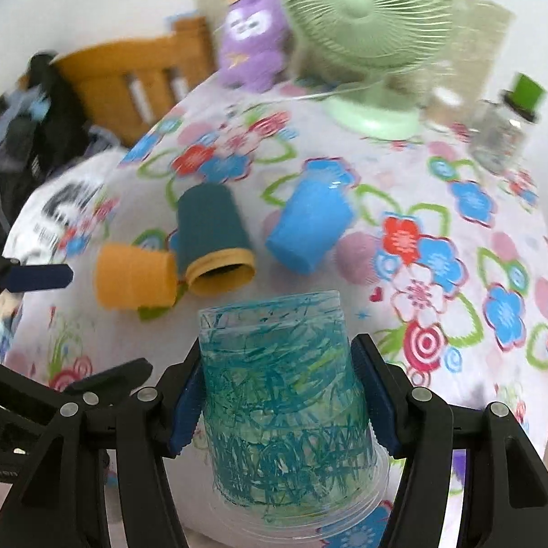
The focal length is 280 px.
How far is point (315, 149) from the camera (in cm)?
36.9
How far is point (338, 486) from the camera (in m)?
0.069
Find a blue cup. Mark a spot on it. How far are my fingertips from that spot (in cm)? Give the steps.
Where the fingertips would meet: at (286, 345), depth ≈ 12.9 cm
Blue cup: at (317, 215), depth ≈ 24.5 cm
Ahead = object depth − fingertip depth = 24.5 − 12.9 = 11.6 cm
Right of the fingertips ≈ 2.8 cm
Down from the fingertips ≈ -8.4 cm
Total distance = √(ahead² + right² + down²) = √(11.6² + 2.8² + (-8.4)²) = 14.6 cm
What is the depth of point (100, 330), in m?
0.254
